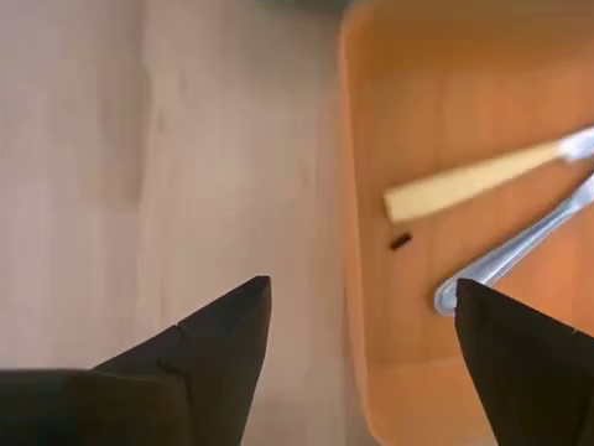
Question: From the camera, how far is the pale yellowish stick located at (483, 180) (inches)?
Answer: around 8.8 in

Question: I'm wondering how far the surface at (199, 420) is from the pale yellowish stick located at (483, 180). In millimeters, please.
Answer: around 210 mm

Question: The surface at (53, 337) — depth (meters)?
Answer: around 0.216 m

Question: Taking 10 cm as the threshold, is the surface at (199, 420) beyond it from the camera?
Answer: no

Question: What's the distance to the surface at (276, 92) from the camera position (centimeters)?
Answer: around 22.2 cm

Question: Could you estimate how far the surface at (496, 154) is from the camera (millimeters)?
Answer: around 230 mm

